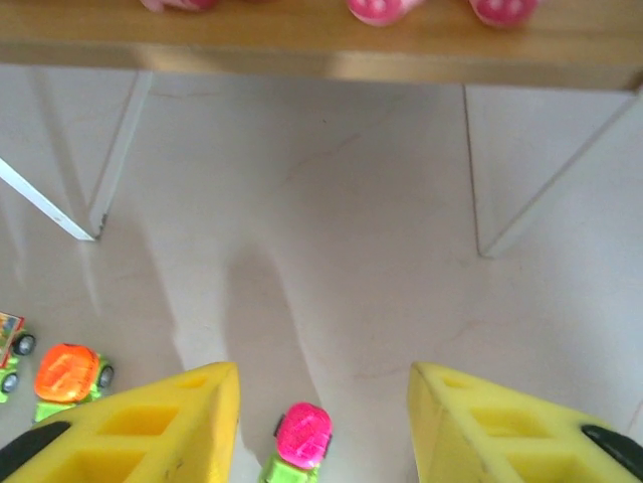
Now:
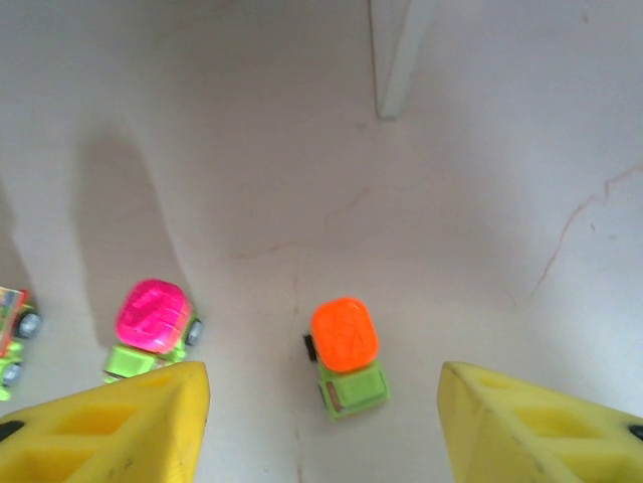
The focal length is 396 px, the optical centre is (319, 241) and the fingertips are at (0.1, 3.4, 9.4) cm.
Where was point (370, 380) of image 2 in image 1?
out of view
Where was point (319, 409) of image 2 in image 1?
out of view
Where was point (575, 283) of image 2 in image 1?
out of view
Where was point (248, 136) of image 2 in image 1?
[367, 266]
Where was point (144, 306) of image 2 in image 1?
[303, 430]
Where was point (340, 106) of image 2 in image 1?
[445, 242]
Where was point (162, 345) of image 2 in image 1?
[313, 464]
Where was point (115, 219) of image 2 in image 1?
[257, 333]
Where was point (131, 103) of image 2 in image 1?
[268, 229]
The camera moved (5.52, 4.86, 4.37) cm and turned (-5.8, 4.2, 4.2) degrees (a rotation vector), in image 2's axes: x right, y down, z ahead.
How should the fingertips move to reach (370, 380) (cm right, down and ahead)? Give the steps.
Match in image 1: out of view, so can't triangulate
Depth: about 16.1 cm
Right of the camera = (x - centre x) * depth / focal length = (370 - 319) * 16.1 / 396 = 2.1 cm
Down from the camera = (y - centre y) * depth / focal length = (380 - 241) * 16.1 / 396 = 5.7 cm
Offset = (right, down, depth) - fingertips = (2.1, 5.7, 16.1) - (0.1, 3.4, 9.4) = (2.0, 2.3, 6.7) cm
Between the fingers? no
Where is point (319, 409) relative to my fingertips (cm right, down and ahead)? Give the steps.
Match in image 1: out of view, so can't triangulate
Depth: about 18.4 cm
Right of the camera = (x - centre x) * depth / focal length = (319 - 319) * 18.4 / 396 = 0.0 cm
Down from the camera = (y - centre y) * depth / focal length = (409 - 241) * 18.4 / 396 = 7.8 cm
Offset = (right, down, depth) - fingertips = (0.0, 7.8, 18.4) - (0.1, 3.4, 9.4) = (-0.1, 4.4, 9.0) cm
Between the fingers? no
